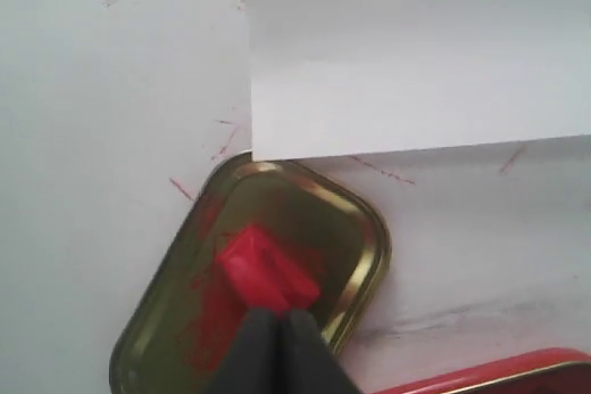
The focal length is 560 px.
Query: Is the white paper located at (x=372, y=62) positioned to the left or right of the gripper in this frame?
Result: Right.
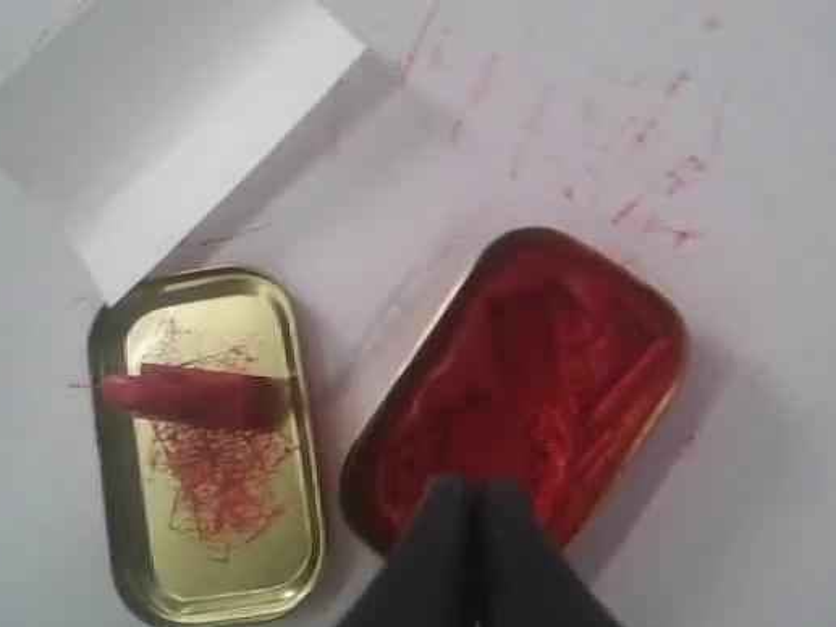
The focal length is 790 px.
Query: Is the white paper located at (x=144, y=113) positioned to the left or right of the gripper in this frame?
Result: Left.
